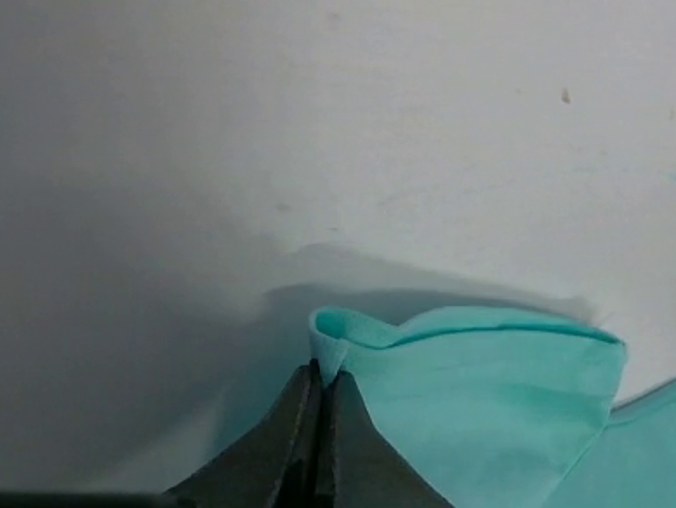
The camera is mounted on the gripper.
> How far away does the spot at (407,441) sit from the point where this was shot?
It's roughly 7.7 inches from the lens.
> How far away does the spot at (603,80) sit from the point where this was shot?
It's roughly 8.9 inches from the lens.
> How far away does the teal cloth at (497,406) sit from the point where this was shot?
It's roughly 8.6 inches from the lens.
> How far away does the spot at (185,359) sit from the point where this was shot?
It's roughly 6.0 inches from the lens.
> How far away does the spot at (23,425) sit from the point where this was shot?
It's roughly 5.2 inches from the lens.
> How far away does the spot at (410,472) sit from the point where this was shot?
It's roughly 3.5 inches from the lens.
